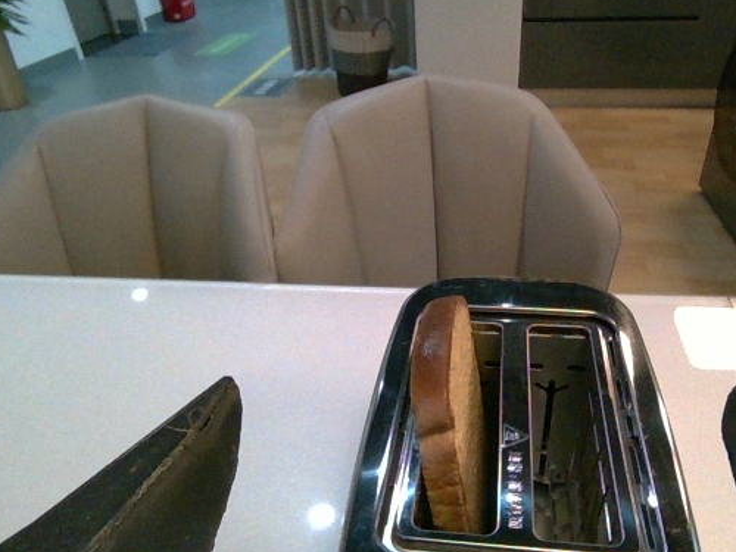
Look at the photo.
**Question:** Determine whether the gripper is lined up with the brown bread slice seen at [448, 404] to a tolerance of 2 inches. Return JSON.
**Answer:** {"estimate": false}

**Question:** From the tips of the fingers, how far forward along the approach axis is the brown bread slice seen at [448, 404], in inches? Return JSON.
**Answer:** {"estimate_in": 5}

